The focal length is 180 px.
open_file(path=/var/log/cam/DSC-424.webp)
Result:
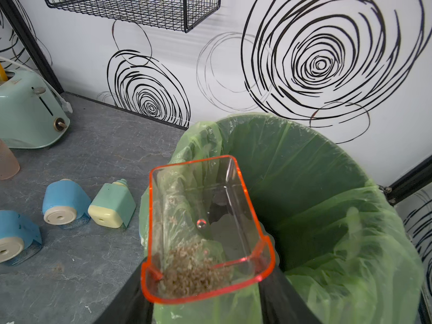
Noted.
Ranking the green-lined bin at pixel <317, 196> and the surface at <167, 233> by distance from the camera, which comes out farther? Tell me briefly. The green-lined bin at pixel <317, 196> is more distant.
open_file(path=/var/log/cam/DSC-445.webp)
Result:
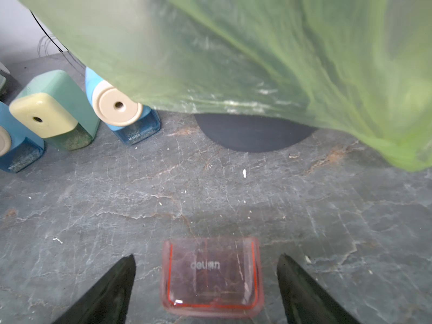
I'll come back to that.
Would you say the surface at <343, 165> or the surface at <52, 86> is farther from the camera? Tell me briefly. That would be the surface at <52, 86>.
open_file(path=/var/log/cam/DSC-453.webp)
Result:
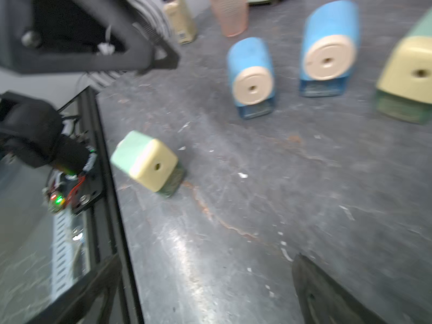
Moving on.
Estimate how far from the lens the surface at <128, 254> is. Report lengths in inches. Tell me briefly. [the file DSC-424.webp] 13.8 inches.
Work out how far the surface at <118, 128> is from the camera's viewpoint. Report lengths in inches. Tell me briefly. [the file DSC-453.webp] Looks like 15.6 inches.
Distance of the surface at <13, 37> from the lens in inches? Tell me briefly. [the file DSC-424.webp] I'd estimate 21.7 inches.
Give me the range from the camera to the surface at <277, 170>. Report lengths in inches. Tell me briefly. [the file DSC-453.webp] The camera is 9.3 inches from the surface at <277, 170>.
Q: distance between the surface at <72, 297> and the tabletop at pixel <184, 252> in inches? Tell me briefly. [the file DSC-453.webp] Around 6.8 inches.
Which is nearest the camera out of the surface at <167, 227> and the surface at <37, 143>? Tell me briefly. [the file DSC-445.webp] It's the surface at <167, 227>.
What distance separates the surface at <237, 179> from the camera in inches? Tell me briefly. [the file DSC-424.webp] Maybe 4.9 inches.
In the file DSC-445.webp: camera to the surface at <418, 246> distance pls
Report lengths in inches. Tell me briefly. I'd say 5.1 inches.
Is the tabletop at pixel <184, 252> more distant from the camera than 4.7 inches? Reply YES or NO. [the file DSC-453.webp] YES
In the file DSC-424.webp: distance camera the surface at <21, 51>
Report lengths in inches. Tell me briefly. The surface at <21, 51> sits about 22.8 inches away.
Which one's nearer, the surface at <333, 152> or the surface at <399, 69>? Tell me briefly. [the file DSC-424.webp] Going with the surface at <333, 152>.
